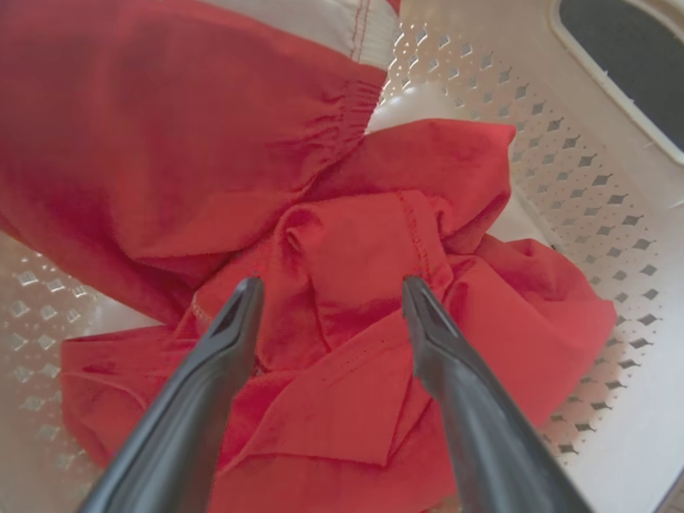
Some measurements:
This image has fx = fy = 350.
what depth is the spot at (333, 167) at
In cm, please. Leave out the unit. 15.2
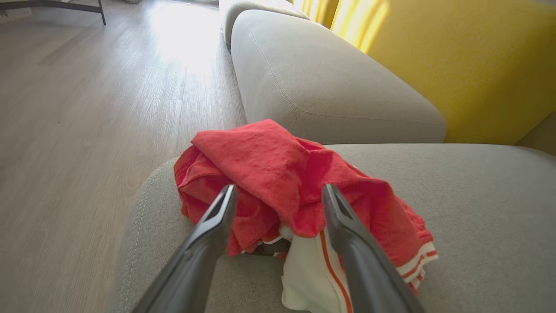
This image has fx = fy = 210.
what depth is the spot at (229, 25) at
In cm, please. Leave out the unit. 141.6
